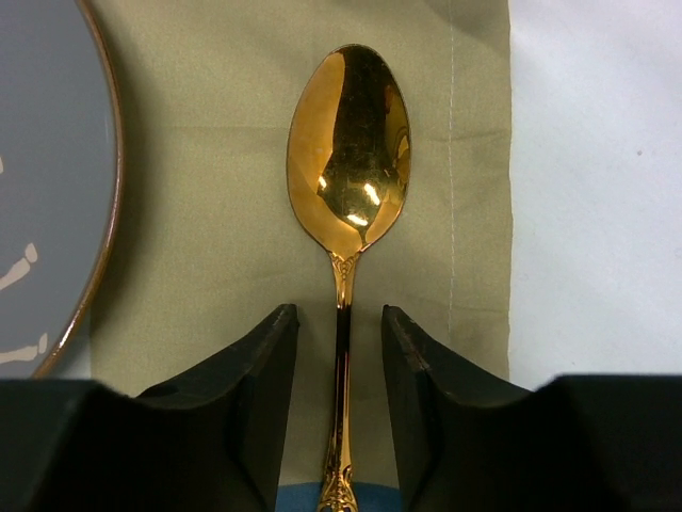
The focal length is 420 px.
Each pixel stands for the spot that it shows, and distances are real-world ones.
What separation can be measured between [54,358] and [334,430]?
0.302 ft

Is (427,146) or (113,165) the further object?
(427,146)

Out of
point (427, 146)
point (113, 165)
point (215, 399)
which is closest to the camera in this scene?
point (215, 399)

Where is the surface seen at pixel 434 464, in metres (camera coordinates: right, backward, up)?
(0.015, -0.064, -0.032)

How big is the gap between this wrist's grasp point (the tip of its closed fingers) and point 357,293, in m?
0.01

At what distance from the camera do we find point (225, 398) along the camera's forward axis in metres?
0.07

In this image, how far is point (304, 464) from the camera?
147 mm

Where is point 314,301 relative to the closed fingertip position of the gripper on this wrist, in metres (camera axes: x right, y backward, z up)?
(-0.008, 0.000, 0.004)

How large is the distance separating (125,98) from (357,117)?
81 mm

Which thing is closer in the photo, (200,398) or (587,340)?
(200,398)

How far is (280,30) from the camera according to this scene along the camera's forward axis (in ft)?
0.49

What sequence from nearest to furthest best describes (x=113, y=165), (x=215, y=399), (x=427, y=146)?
1. (x=215, y=399)
2. (x=113, y=165)
3. (x=427, y=146)

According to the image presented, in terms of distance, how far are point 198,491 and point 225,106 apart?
0.410 ft

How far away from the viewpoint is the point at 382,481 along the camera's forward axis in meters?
0.15

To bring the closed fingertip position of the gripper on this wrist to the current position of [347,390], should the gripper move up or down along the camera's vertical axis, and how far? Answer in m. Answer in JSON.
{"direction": "down", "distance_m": 0.027}

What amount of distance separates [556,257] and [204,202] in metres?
0.13

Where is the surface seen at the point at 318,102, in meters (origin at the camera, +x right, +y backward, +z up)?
(-0.006, -0.139, 0.050)

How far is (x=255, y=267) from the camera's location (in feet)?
0.48

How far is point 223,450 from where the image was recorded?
63mm

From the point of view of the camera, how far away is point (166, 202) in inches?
5.71

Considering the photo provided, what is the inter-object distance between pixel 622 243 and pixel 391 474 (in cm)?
12.5

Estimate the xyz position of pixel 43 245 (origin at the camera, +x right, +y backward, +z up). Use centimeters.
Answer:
(-9.5, -13.5, 0.3)

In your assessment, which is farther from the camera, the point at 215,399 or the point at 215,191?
the point at 215,191

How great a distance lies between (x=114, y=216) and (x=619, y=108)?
0.19 metres

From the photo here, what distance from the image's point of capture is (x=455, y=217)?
0.15 metres

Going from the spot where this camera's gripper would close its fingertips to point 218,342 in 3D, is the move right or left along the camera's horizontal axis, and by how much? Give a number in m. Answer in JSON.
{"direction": "left", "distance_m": 0.041}

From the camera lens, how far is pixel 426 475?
7.0cm
